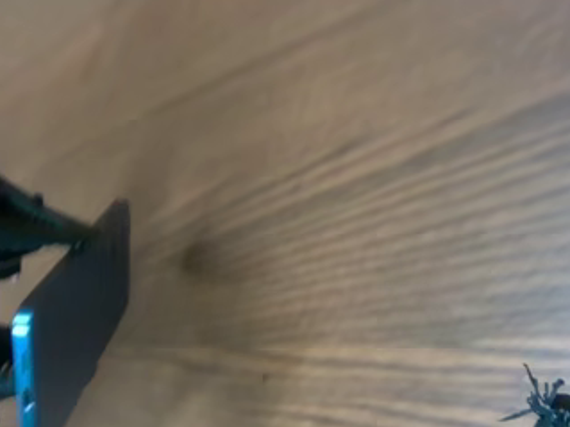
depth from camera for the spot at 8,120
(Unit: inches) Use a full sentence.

From where the picture was taken, the spot at 8,120 is about 29.9 inches away.

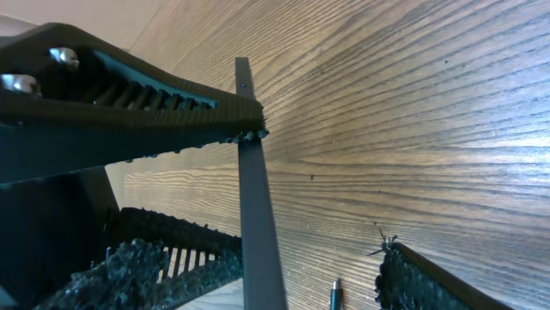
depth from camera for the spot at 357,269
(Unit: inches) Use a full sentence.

From where the picture was taken, the spot at 357,269 is about 9.2 inches away.

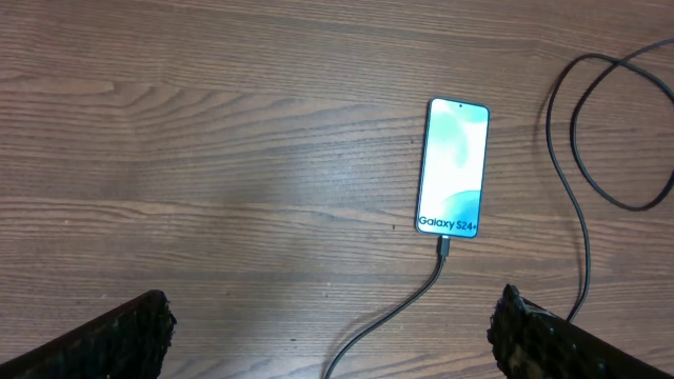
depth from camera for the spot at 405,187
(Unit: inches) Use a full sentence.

From where the picture was taken, the spot at 405,187 is about 15.6 inches away.

